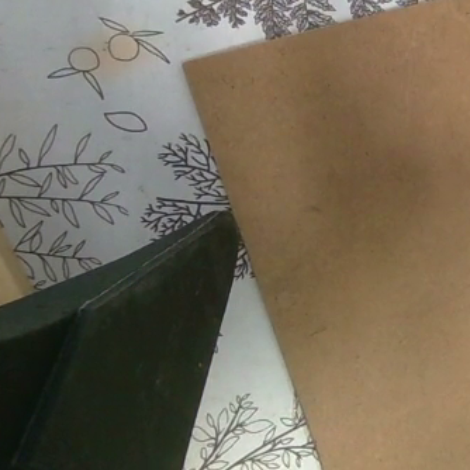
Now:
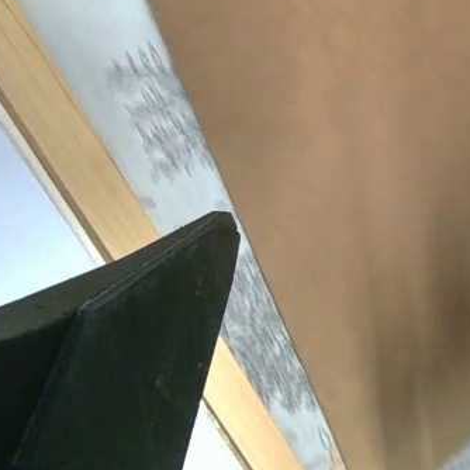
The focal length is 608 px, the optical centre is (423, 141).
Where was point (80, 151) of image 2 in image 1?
out of view
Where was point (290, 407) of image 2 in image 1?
out of view
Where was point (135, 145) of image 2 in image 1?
out of view
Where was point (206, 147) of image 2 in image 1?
out of view
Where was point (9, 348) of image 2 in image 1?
on the gripper
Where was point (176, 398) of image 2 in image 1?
on the gripper
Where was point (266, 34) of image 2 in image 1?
out of view
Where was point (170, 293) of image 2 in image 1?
on the gripper
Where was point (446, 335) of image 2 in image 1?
out of view
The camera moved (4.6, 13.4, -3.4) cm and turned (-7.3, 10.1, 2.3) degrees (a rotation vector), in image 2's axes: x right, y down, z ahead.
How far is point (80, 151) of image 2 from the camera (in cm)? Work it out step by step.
Same point in image 1: out of view, so can't triangulate
Depth ≈ 19.4 cm
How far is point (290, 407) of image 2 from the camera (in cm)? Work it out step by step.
Same point in image 1: out of view, so can't triangulate
Depth ≈ 24.8 cm
